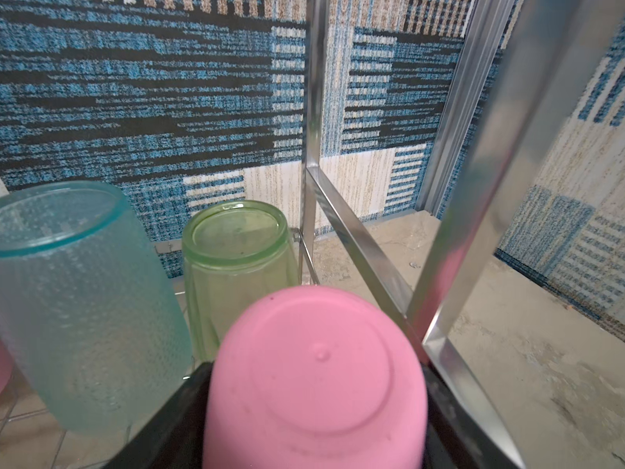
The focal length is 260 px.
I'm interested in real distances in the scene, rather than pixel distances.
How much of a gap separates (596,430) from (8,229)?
1.333 ft

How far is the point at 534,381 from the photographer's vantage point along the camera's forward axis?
0.821 ft

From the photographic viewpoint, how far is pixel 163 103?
25.6 cm

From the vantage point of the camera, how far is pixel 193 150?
0.29 meters

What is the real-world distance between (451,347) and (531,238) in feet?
1.34

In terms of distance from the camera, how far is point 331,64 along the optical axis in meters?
0.32

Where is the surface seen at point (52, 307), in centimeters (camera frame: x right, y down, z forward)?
(-10.8, 2.9, 10.9)

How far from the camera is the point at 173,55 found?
0.793ft

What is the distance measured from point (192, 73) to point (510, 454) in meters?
0.32

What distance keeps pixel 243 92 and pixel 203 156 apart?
0.08 meters

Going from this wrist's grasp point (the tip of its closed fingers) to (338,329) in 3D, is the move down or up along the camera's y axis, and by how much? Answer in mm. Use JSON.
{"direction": "up", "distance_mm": 23}

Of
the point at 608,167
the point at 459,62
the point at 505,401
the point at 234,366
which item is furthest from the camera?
the point at 459,62

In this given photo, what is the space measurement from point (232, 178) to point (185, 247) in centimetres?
20.0

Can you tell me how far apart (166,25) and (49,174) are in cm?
16.6

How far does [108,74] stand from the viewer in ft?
0.74

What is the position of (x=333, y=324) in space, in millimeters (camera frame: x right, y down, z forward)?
(7, 26, 82)

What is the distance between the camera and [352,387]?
0.07 m

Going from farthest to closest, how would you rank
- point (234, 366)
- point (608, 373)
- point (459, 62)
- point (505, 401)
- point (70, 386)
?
point (459, 62), point (608, 373), point (505, 401), point (70, 386), point (234, 366)

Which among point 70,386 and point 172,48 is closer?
point 70,386

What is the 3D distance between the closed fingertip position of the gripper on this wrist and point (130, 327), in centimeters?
9.7

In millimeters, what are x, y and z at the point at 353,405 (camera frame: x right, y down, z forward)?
(10, 39, 65)

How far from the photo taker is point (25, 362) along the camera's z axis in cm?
12.1

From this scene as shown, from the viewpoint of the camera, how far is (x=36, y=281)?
0.10 meters

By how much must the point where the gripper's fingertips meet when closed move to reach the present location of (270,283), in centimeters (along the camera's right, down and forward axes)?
(-2.2, -2.4, 5.4)

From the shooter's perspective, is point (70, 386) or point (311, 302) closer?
point (311, 302)

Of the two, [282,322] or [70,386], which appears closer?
[282,322]

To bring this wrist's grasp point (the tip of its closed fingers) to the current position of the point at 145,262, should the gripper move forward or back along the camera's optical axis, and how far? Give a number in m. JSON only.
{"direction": "forward", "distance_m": 0.040}
